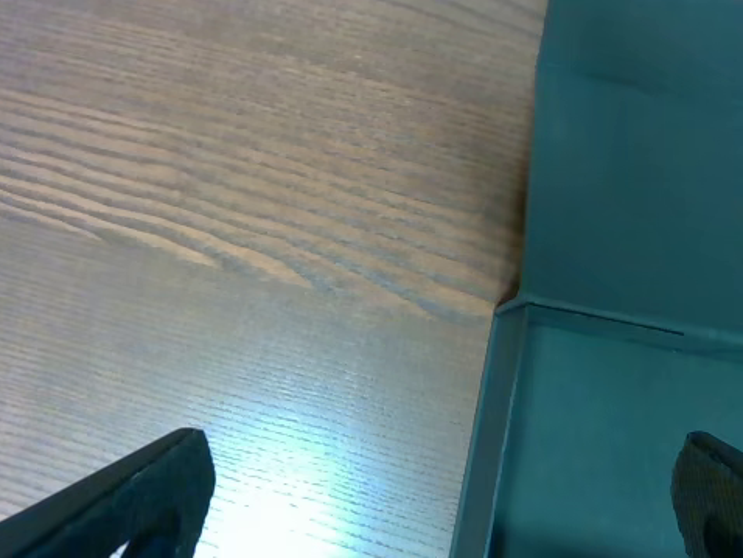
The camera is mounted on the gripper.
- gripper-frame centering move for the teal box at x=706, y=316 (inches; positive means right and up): 5, -2
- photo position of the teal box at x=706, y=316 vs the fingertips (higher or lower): higher
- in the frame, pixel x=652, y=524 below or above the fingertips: below
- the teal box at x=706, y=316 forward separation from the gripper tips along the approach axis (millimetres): 137
